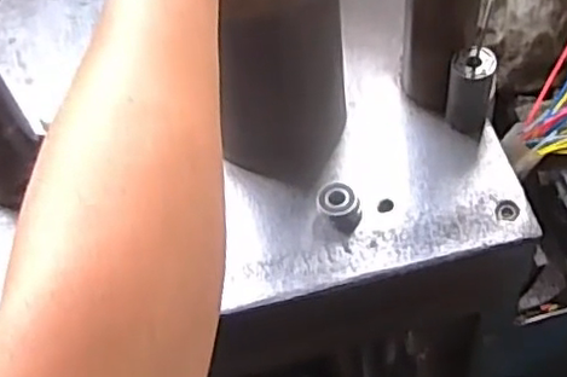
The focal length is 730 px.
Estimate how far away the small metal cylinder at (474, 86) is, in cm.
65.6
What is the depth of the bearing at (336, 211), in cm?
62.4
